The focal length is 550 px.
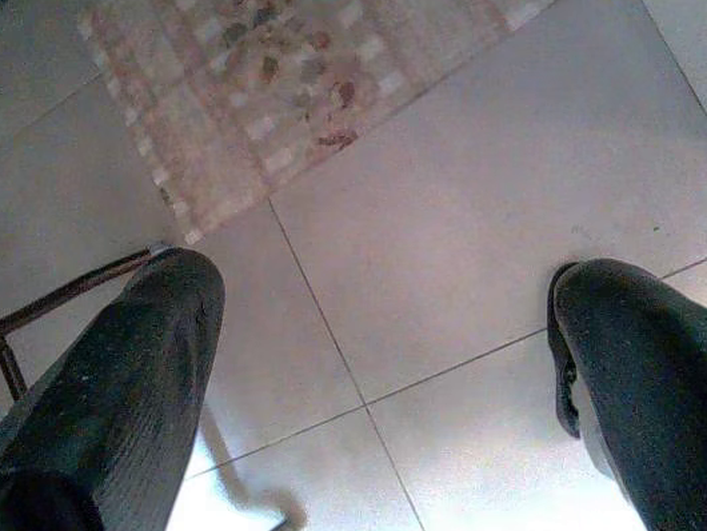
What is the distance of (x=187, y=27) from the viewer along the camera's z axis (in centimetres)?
72.7

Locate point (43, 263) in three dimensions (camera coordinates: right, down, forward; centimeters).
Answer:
(-47.4, -0.3, 82.9)

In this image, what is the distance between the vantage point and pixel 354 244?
0.681m

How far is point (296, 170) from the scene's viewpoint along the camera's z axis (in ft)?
2.286

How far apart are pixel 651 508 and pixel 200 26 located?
0.779 meters

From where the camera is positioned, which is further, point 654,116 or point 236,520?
point 236,520

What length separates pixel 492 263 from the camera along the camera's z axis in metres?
0.634

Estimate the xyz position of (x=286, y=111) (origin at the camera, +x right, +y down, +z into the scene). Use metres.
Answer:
(-0.087, -0.199, 0.696)

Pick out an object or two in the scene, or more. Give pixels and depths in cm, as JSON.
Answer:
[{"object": "tiled floor", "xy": [488, 202], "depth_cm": 63.1}, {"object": "patterned rug", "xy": [315, 30], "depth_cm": 67.7}]

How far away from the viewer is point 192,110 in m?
0.734

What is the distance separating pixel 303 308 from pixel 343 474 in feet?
0.719

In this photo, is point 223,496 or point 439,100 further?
point 223,496

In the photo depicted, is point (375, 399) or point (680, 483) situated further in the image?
point (375, 399)

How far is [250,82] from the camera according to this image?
707mm

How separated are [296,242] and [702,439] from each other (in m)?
0.651

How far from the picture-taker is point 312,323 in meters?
0.702

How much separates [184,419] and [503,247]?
0.586 metres

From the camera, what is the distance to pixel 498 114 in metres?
0.623
